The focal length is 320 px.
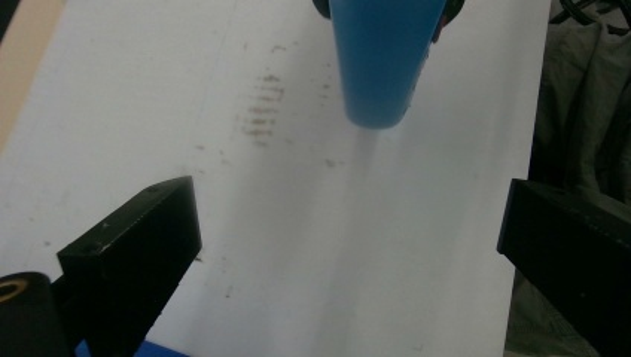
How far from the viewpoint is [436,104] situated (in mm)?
288

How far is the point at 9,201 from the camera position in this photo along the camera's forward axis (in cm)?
32.0

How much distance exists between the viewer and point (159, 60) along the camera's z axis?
334 mm

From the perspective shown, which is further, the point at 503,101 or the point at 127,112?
the point at 127,112

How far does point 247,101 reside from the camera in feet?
1.020

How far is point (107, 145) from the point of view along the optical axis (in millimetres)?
320

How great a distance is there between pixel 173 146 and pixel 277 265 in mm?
152

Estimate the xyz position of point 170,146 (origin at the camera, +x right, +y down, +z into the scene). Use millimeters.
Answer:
(-140, -31, 310)

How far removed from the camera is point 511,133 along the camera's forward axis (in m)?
0.276

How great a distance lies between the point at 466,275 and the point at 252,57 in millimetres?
278

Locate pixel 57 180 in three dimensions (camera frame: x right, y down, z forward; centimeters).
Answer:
(-25.7, 0.2, 31.9)

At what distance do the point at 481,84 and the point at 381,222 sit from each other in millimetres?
154

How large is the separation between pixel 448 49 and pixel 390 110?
0.459 ft

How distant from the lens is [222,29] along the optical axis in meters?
0.332

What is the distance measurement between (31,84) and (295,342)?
1.267ft

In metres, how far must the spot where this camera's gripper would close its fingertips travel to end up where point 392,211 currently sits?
0.171

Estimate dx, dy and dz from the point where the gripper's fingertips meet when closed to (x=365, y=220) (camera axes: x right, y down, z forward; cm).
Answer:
(3.2, 2.8, 16.1)

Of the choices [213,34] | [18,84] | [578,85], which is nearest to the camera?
[213,34]

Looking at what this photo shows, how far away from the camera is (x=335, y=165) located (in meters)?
0.287

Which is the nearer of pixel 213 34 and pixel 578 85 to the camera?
pixel 213 34

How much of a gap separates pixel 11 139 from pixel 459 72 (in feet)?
1.495

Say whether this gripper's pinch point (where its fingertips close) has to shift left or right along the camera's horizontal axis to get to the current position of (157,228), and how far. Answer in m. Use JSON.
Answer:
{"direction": "left", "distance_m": 0.046}

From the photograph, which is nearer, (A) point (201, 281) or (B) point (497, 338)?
(B) point (497, 338)

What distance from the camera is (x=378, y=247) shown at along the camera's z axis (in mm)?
269

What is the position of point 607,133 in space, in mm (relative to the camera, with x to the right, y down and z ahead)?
(350, -55, 384)

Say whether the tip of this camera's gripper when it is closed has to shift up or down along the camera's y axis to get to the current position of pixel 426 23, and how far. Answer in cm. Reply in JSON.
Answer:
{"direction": "up", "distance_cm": 7.2}

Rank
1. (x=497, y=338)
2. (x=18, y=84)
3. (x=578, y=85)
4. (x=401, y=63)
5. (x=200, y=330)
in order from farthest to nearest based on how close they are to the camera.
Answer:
(x=578, y=85), (x=18, y=84), (x=200, y=330), (x=497, y=338), (x=401, y=63)
